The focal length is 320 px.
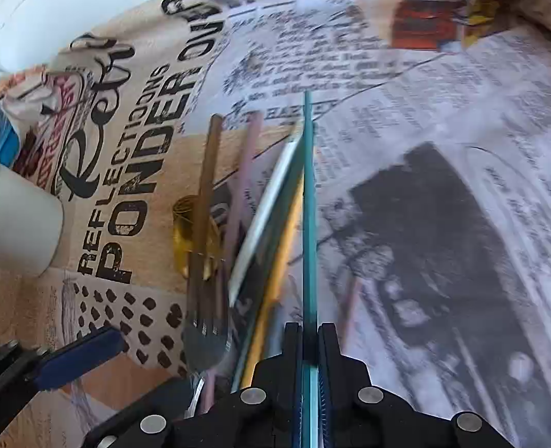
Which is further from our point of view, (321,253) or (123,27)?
(123,27)

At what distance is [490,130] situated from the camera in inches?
5.56

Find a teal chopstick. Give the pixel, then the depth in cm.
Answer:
(311, 225), 13.6 cm

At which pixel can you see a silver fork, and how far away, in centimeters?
[205,327], 14.1 centimeters

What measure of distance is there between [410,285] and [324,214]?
0.181 ft

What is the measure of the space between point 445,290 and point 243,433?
105 mm

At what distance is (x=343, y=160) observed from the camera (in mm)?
165

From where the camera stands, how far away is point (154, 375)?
16.1cm

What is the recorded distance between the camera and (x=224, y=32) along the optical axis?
26.3 cm

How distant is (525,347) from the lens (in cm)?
10.0

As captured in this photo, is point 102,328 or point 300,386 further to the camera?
point 102,328

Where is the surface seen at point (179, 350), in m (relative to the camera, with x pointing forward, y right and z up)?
(0.160, -0.054, -0.068)

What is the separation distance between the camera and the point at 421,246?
0.439ft

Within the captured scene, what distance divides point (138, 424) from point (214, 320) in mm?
81

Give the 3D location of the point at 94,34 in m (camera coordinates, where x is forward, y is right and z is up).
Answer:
(0.263, -0.203, 0.214)

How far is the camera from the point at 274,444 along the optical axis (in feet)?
0.195

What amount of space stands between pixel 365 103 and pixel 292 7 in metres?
0.151

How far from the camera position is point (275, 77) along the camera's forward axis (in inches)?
8.20

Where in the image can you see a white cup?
(10, 225)

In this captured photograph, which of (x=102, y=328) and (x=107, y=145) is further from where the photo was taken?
(x=107, y=145)
